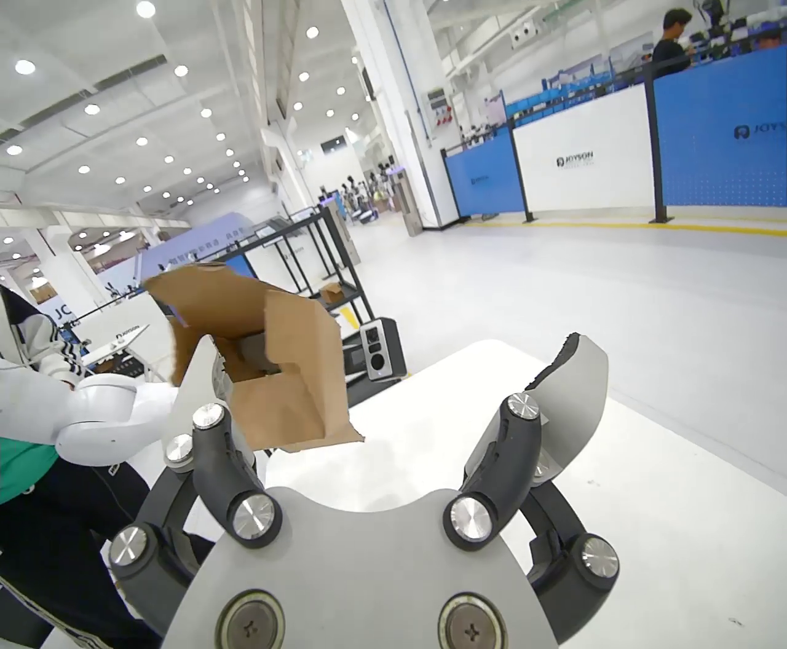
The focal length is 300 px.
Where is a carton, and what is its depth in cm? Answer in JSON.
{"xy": [289, 381], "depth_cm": 16.7}
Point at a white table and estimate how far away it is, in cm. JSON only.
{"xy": [645, 443], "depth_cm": 35.9}
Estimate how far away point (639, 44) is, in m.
2.778
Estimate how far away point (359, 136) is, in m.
5.783
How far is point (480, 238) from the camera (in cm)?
366.9
